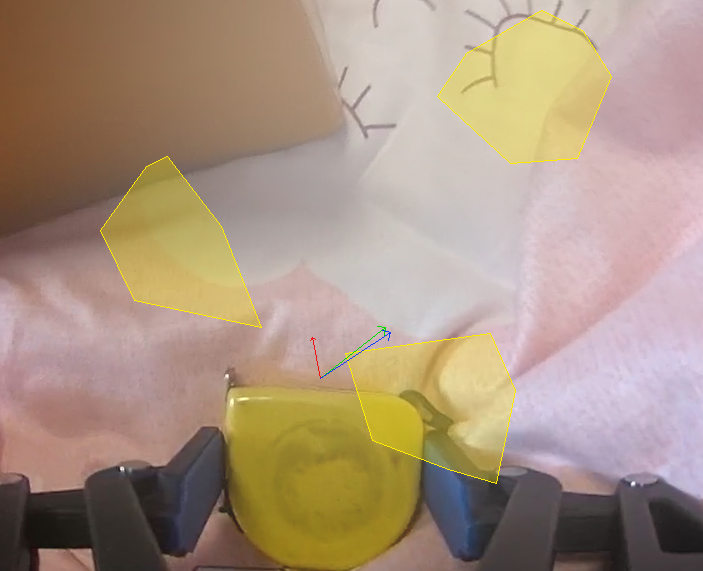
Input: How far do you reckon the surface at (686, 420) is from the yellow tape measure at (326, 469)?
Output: Best guess: 77 mm.
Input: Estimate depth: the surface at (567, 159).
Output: It's about 147 mm away.
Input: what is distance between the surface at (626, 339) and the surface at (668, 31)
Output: 74 mm or so.
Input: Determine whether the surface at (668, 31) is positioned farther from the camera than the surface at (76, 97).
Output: No
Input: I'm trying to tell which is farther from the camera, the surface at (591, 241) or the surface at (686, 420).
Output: It's the surface at (591, 241).
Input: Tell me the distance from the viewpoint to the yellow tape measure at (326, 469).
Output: The yellow tape measure at (326, 469) sits about 128 mm away.
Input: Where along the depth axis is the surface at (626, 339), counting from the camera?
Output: Roughly 114 mm.
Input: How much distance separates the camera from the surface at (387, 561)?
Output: I'd say 124 mm.
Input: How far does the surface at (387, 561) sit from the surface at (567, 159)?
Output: Around 110 mm.
